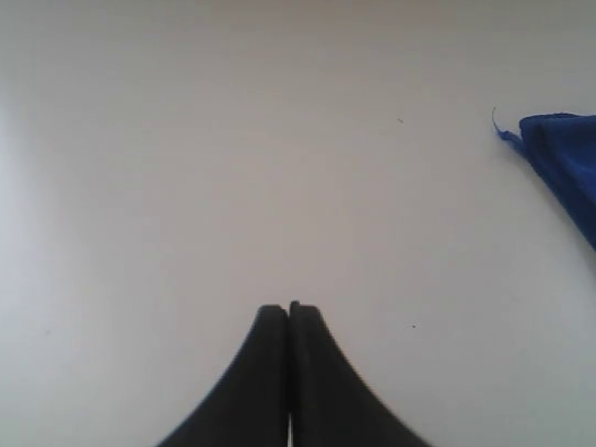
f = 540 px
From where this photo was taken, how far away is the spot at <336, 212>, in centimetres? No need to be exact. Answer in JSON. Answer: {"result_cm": 32}
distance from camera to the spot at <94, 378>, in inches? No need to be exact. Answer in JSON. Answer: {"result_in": 10}
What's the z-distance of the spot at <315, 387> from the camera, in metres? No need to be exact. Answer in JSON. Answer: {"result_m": 0.08}
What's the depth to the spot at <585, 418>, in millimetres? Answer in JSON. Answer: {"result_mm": 227}
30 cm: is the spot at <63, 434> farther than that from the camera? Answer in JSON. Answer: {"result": false}
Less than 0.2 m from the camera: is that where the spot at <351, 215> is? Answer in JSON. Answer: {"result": false}
